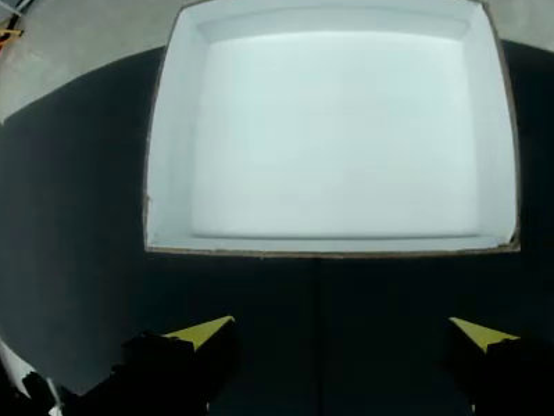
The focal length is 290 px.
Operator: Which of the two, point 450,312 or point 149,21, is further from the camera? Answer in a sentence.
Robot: Point 149,21 sits farther back.
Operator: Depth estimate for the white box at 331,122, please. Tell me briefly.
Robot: Roughly 13.7 inches.
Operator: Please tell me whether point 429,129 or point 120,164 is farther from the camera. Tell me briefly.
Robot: Point 120,164.
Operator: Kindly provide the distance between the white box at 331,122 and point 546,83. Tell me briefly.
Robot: ~13.8 inches
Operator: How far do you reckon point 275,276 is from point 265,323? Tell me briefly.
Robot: Just about 2.6 inches.
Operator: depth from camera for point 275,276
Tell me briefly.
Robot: Close to 14.2 inches.
